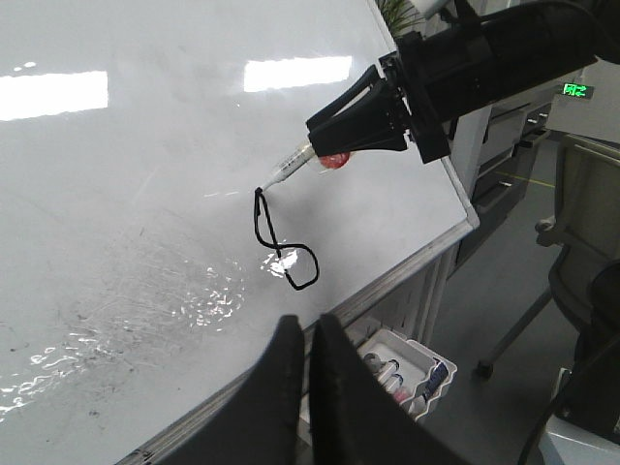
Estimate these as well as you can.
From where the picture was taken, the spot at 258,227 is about 40 cm away.
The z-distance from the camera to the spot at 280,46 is 51 cm.
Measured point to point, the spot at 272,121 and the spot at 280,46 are 10 cm apart.
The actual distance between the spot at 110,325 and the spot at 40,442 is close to 7 cm.
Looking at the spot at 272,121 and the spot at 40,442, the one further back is the spot at 272,121.
